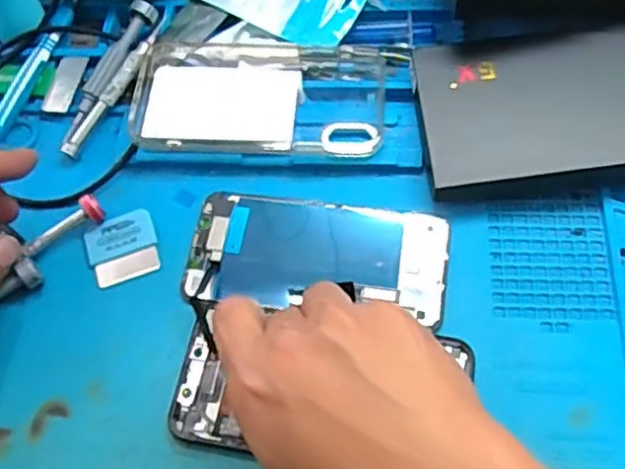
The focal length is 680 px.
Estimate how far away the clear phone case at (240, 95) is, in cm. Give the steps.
Endpoints: (132, 92), (384, 105)
Actual size ≈ 15.8 cm
Apparent size = sqrt((384 - 132)^2 + (105 - 92)^2) = 252 px
Distance from the camera = focal length * actual size / apparent size = 680 * 15.8 / 252 = 42.6 cm
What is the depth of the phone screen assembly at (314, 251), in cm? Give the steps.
Endpoints: (190, 246), (447, 269)
Actual size ≈ 14.8 cm
Apparent size = sqrt((447 - 190)^2 + (269 - 246)^2) = 258 px
Distance from the camera = focal length * actual size / apparent size = 680 * 14.8 / 258 = 39.0 cm
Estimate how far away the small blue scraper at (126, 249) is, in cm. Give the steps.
Endpoints: (88, 261), (157, 237)
Actual size ≈ 4.2 cm
Apparent size = sqrt((157 - 88)^2 + (261 - 237)^2) = 73 px
Distance from the camera = focal length * actual size / apparent size = 680 * 4.2 / 73 = 39.1 cm
